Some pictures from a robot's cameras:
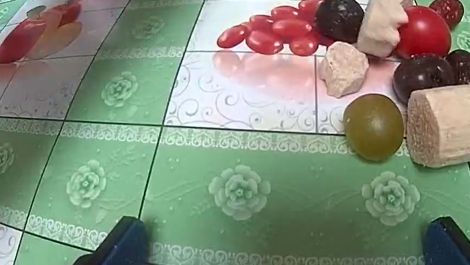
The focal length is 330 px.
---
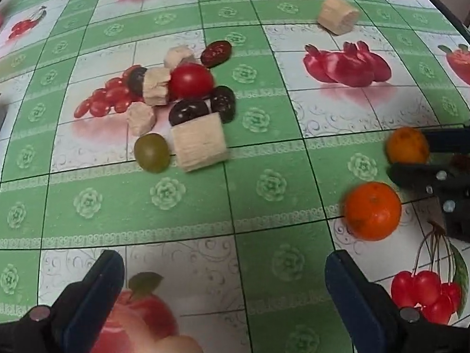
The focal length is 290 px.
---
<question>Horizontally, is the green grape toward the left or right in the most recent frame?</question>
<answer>left</answer>
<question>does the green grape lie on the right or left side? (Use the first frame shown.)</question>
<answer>right</answer>
